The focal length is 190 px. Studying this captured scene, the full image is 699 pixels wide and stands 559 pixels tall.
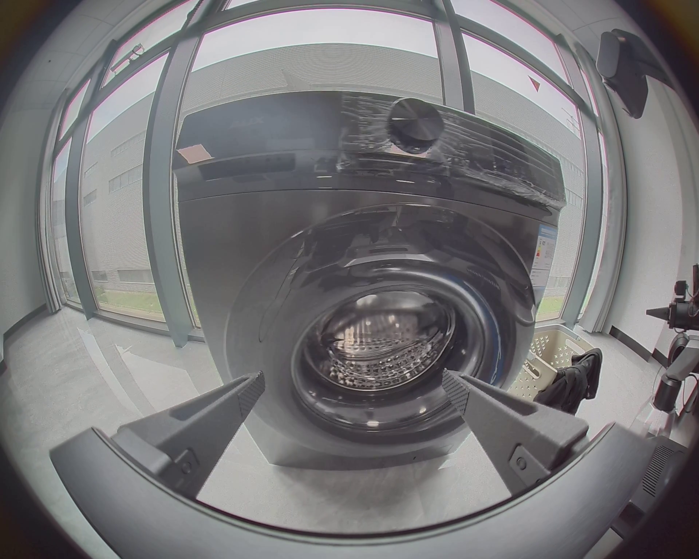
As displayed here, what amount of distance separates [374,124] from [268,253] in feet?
0.60

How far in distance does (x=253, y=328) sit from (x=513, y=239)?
361 millimetres

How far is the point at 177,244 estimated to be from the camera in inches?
31.62

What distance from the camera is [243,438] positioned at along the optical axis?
0.47 m

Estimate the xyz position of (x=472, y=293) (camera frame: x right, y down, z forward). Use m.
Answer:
(0.156, 0.018, 0.214)

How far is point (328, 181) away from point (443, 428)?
0.46 meters

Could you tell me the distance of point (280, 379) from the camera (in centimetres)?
24.1

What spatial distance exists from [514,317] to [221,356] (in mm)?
453

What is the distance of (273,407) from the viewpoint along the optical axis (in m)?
0.25

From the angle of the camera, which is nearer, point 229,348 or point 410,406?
point 229,348

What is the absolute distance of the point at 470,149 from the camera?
169 mm

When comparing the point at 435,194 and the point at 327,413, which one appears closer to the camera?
the point at 435,194

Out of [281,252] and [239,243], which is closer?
[281,252]

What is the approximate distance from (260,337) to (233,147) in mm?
220

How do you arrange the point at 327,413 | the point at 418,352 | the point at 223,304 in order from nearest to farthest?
the point at 223,304 < the point at 327,413 < the point at 418,352

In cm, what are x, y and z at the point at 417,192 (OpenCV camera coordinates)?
(7.3, -9.5, 18.6)

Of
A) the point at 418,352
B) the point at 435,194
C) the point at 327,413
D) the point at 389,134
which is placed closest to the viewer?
the point at 389,134

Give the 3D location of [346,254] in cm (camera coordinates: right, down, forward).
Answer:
(-0.3, -2.5, 19.1)

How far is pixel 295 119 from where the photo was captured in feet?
0.51

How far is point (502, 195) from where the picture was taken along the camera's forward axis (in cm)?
18.6

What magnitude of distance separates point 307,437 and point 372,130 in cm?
47.5

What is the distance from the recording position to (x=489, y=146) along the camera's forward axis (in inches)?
6.64

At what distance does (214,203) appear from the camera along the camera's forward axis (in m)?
0.18
